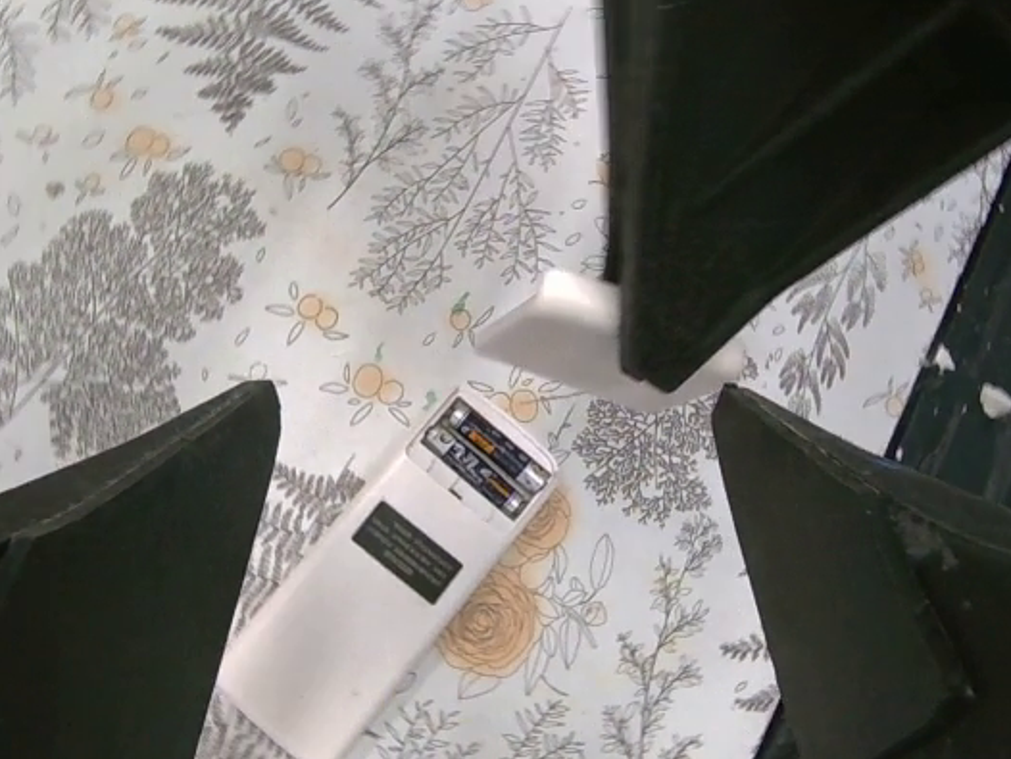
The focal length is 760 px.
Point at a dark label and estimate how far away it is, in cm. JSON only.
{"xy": [385, 535], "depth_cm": 26.2}
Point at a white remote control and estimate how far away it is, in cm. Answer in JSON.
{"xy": [312, 669], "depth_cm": 25.0}
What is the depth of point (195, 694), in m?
0.111
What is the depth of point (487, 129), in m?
0.315
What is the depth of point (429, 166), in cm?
30.9
